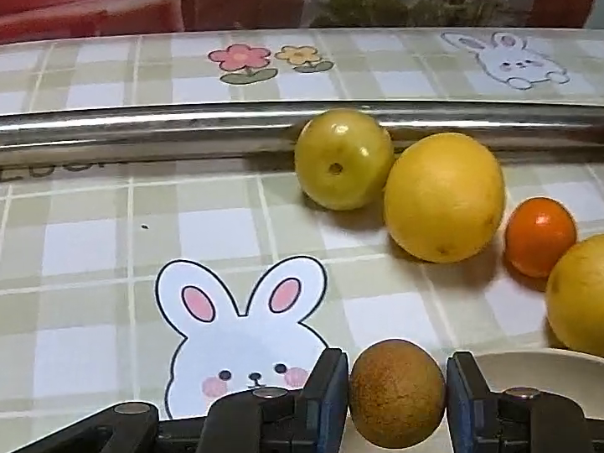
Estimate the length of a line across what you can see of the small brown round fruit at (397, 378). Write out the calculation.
Real size ≈ 2.8 cm
Opposite edges: (397, 339), (397, 450)
Size in the image = 450 - 339 = 111 px
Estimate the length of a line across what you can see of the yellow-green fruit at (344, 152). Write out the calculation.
Real size ≈ 4.8 cm
Opposite edges: (322, 208), (361, 112)
Size in the image = √((361 - 322)² + (208 - 112)²) = 104 px
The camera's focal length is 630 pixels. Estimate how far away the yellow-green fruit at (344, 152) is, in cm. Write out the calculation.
Depth = focal length · real size / size in the image = 630 · 4.8 / 104 = 29.1 cm
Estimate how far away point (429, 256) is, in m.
0.273
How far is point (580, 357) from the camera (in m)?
0.227
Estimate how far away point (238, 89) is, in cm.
37.1
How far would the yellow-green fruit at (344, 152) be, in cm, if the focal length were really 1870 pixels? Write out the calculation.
Depth = focal length · real size / size in the image = 1870 · 4.8 / 104 = 86.3 cm
